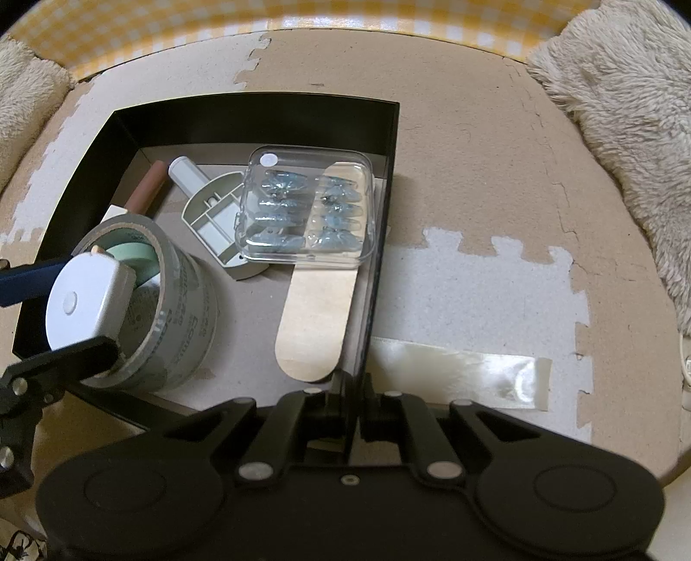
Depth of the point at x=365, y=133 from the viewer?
The camera is 173 mm from the point at x=365, y=133.

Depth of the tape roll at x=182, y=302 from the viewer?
The camera is 136 mm from the tape roll at x=182, y=302.

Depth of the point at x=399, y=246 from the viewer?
The camera is 198 mm from the point at x=399, y=246.

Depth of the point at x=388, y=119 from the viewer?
The camera is 156 mm from the point at x=388, y=119.

